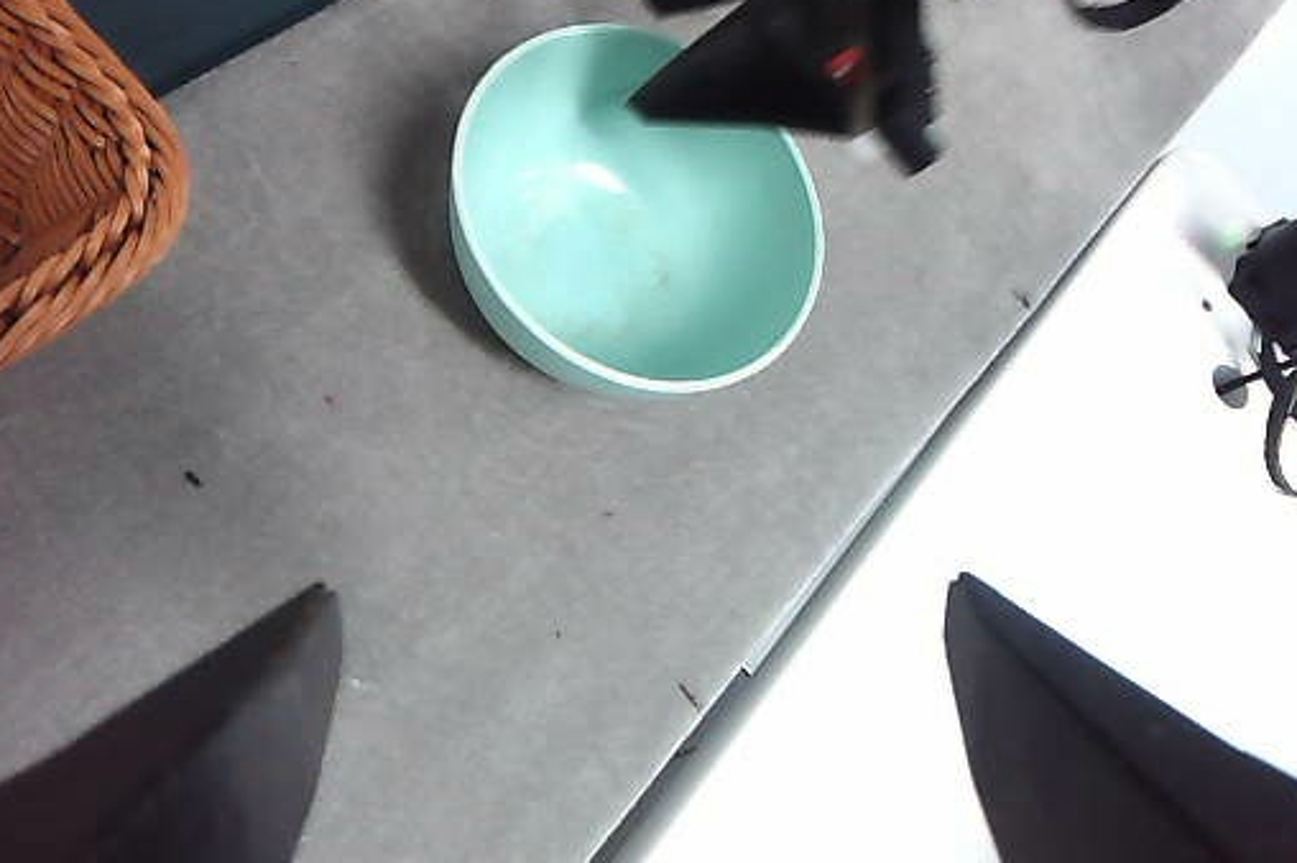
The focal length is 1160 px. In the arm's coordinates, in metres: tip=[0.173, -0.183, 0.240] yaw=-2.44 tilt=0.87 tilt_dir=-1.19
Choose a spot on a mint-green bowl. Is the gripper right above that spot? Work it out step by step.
Mint-green bowl: pixel (637, 254)
Where the gripper would land: (363, 787)
Offset right in the picture ≈ 0.074 m
Offset up in the picture ≈ 0.172 m
Picture right, in the arm's axes = (cos(yaw), sin(yaw)) = (cos(-2.44), sin(-2.44)) = (-0.764, -0.645)
Picture up, in the arm's axes = (-sin(yaw), cos(yaw)) = (0.645, -0.764)
Move = offset right × picture right + offset up × picture up = 0.074 × (-0.764, -0.645) + 0.172 × (0.645, -0.764) = (0.054, -0.179) m
Goal = tip + move = (0.173, -0.183) + (0.054, -0.179) = (0.227, -0.362) m
Distance to move = √(0.054² + (-0.179)²) = 0.187 m
Lined up (within 0.02 m)? 0.187 ≥ 0.02, so no
